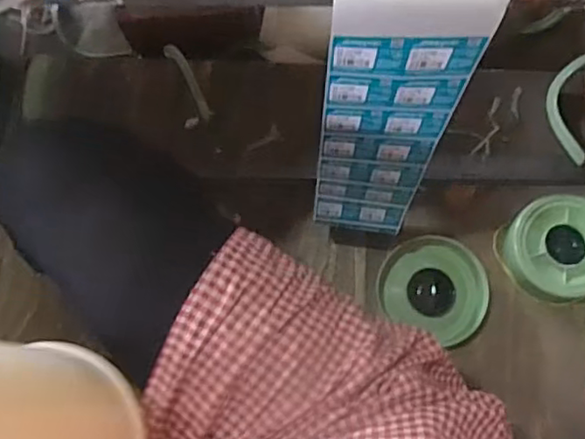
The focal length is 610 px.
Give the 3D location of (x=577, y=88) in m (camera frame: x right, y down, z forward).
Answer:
(0.462, -0.211, 0.976)

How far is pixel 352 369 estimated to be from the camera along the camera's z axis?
0.475 meters

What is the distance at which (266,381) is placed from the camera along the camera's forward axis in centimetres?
46.8

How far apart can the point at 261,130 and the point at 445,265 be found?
360 mm

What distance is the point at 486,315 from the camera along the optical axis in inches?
35.35

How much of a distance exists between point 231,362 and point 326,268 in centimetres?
48.0

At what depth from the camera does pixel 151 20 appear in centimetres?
104.3

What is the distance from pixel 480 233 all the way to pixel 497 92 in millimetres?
225

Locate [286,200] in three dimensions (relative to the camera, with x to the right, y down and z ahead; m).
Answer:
(-0.008, -0.029, 0.957)

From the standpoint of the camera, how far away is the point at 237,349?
46.2cm

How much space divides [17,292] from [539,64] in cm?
96.8

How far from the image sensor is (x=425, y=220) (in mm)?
960

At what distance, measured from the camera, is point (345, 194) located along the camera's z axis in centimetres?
73.4

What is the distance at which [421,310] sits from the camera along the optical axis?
2.965 feet

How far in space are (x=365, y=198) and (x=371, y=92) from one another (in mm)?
245

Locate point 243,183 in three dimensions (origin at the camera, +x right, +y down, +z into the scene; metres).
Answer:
(-0.074, -0.056, 0.949)

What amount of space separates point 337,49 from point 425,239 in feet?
1.735

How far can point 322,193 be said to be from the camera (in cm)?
75.3
